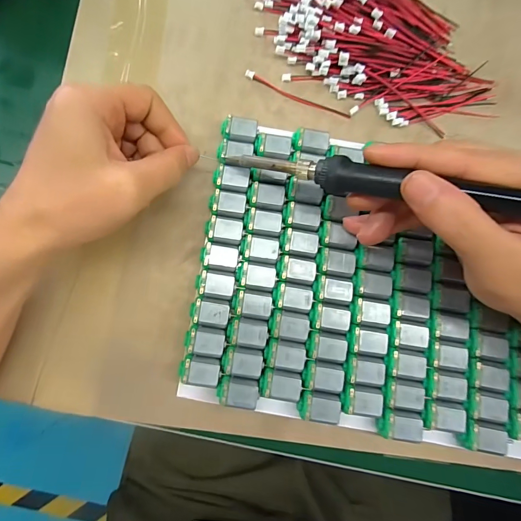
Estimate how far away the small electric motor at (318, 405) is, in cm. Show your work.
Edges: (297, 404), (341, 411)
Physical size ≈ 3.0 cm
Size in pixels = √((341 − 297)² + (411 − 404)²) = 45 px
Focal length ≈ 350 px
Distance from the camera = focal length × physical size ÷ size in pixels = 350 × 3.0 ÷ 45 = 23.3 cm
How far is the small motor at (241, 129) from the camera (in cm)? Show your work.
Edges: (221, 126), (256, 132)
Physical size ≈ 2.8 cm
Size in pixels = √((256 − 221)² + (132 − 126)²) = 36 px
Distance from the camera = focal length × physical size ÷ size in pixels = 350 × 2.8 ÷ 36 = 27.2 cm
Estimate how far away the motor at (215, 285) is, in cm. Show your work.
Edges: (196, 281), (234, 290)
Physical size ≈ 2.7 cm
Size in pixels = √((234 − 196)² + (290 − 281)²) = 39 px
Distance from the camera = focal length × physical size ÷ size in pixels = 350 × 2.7 ÷ 39 = 24.2 cm
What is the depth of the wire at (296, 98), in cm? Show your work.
Edges: (244, 73), (346, 118)
Physical size ≈ 8.9 cm
Size in pixels = √((346 − 244)² + (118 − 73)²) = 111 px
Distance from the camera = focal length × physical size ÷ size in pixels = 350 × 8.9 ÷ 111 = 28.1 cm
